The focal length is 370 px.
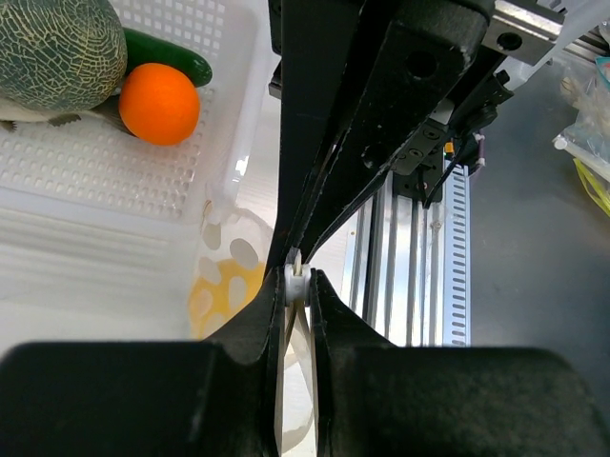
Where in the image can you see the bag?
(229, 249)

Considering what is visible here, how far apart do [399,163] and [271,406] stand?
0.130 m

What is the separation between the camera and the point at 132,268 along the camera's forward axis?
0.362m

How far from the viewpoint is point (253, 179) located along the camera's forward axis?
1.396 ft

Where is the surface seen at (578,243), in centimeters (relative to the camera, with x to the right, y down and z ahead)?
(40.6, 1.7, 54.9)

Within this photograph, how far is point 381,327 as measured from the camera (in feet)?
1.375

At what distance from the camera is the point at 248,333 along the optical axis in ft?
0.272

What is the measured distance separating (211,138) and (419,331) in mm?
324

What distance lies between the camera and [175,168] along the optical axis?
39.8 centimetres

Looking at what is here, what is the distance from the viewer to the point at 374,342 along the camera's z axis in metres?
0.079

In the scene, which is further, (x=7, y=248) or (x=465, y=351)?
(x=7, y=248)

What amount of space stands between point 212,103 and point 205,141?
47 mm

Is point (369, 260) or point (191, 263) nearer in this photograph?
point (191, 263)

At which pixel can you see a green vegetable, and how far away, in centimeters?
[176,59], 37.5 centimeters

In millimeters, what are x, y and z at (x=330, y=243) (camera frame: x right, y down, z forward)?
(28, 13, 433)

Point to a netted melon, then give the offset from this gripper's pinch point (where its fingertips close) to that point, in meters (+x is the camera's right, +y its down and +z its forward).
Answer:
(57,48), offset (-0.185, -0.158, 0.127)

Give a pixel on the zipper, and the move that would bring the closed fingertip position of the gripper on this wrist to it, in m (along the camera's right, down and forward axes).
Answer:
[295,284], offset (-0.002, -0.001, -0.016)

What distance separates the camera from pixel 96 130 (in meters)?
0.380

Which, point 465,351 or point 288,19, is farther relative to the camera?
point 288,19

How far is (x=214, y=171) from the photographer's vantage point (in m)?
0.355

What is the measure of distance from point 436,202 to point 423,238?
0.056 metres

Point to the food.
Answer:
(224,295)
